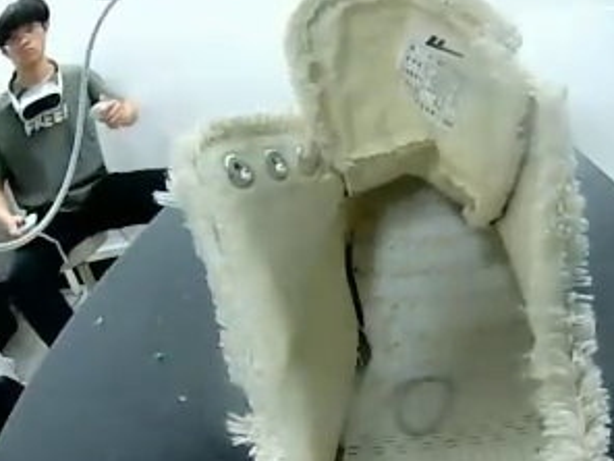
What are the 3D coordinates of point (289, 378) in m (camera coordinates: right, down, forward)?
(-0.005, 0.035, 0.101)

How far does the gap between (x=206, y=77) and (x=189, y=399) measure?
1.518 m

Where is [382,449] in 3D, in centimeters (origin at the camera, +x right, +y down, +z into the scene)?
(1.9, 6.0, 10.9)

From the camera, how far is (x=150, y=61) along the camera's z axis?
1500 mm

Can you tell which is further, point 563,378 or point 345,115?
point 345,115

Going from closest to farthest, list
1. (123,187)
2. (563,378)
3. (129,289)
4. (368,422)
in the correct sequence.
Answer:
(563,378)
(368,422)
(129,289)
(123,187)

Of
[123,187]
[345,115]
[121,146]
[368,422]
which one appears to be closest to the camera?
[368,422]

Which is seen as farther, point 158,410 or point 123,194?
point 123,194

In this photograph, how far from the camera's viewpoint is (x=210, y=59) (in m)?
1.473

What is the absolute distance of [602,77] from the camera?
28.1 centimetres

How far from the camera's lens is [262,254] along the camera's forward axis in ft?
0.367

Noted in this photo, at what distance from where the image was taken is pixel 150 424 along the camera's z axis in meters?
0.156

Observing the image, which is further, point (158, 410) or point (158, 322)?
point (158, 322)

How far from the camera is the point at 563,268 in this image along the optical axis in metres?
0.077

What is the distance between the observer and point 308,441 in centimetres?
9.9

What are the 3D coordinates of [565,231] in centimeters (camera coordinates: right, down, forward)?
(5.2, -0.2, 7.9)

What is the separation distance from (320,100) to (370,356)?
0.088 m

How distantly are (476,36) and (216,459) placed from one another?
0.507ft

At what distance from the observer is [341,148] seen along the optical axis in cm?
15.7

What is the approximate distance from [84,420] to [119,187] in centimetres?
134.8

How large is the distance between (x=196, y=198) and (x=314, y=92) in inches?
2.33

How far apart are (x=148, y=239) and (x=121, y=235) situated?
168.5 cm

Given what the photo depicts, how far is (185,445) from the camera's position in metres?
0.143
